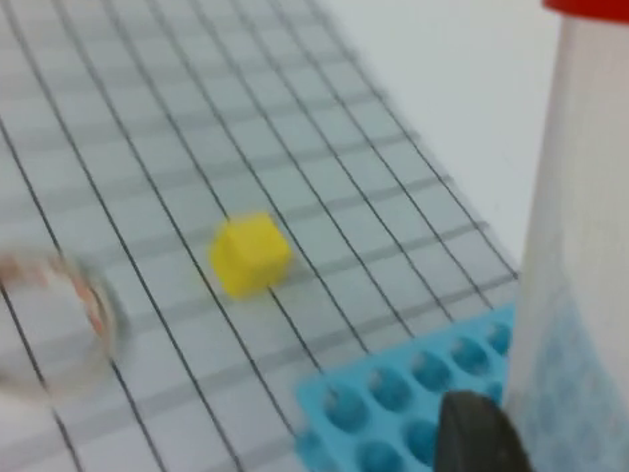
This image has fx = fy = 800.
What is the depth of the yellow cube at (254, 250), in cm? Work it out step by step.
True size ≈ 5.2 cm
Endpoints: (215, 270), (283, 236)
Size in the image = √((283 - 215)² + (270 - 236)²) = 76 px
Distance = focal length × true size / size in the image = 800 × 5.2 / 76 = 54.7 cm
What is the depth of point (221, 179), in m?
0.613
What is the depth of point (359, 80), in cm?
75.6
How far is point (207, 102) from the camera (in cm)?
66.3
